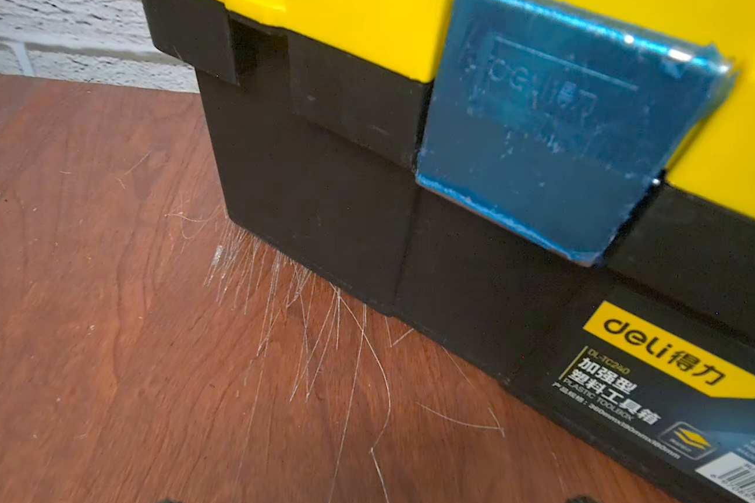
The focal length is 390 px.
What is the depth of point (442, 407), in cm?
18.7
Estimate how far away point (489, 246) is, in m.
0.15
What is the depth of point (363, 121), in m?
0.14
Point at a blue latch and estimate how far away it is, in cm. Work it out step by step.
Location: (570, 98)
Endpoints: (433, 88), (667, 160)
Span in the image = sqrt((667 - 433)^2 + (160 - 88)^2) = 245 px
True span: about 6.4 cm
Depth = focal length * true span / span in the image = 390 * 6.4 / 245 = 10.2 cm
